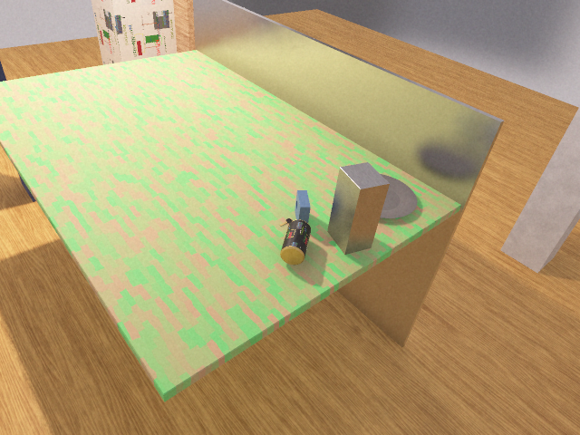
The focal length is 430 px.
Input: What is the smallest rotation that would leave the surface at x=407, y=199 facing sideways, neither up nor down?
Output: 78°
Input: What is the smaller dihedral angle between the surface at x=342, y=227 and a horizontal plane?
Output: 90°
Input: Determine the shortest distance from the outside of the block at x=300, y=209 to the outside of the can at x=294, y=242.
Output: 40 mm
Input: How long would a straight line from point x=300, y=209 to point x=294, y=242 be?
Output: 141 mm
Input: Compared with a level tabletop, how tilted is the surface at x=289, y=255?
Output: 90°
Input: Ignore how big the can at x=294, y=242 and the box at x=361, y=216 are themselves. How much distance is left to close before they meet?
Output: 67 mm
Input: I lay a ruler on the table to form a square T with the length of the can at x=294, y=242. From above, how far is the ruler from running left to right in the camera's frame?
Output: 7°
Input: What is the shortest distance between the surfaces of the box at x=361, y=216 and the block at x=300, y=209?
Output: 60 mm
